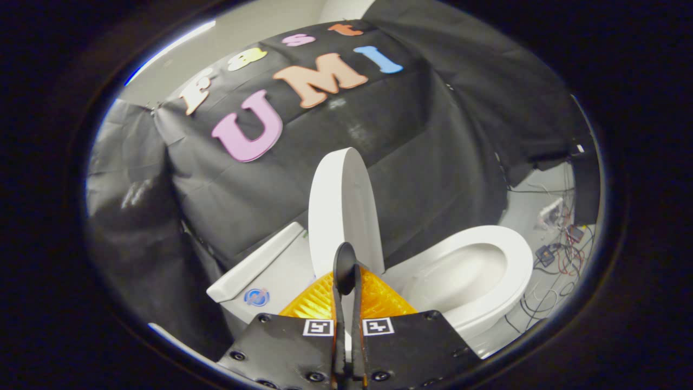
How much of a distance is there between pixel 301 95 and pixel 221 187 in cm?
56.1

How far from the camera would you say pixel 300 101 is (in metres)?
0.597

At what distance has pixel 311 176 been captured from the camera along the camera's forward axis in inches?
25.76

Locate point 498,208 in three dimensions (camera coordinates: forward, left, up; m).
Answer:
(0.718, -0.804, -0.039)

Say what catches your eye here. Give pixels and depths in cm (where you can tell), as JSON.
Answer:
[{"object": "black cloth wall", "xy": [422, 162], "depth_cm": 70.1}, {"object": "toilet lid", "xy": [343, 209]}, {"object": "pale floor", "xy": [528, 217]}, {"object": "open bowl", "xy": [460, 279]}, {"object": "seat", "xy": [490, 271]}, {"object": "flat white housing", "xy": [260, 271]}]

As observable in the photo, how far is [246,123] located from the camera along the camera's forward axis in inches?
23.21

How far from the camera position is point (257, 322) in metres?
0.061

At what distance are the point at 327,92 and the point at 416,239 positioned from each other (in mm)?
816

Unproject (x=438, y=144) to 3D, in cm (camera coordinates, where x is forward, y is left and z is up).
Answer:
(71.1, -40.6, 30.7)

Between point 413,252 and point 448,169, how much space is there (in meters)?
0.457

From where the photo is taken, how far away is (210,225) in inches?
24.09

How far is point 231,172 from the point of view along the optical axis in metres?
0.617

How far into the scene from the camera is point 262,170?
633mm

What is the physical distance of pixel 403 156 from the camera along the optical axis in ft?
2.251

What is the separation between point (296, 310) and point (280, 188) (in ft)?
2.057

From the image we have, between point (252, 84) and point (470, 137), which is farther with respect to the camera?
point (470, 137)

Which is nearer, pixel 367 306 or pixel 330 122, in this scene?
pixel 367 306
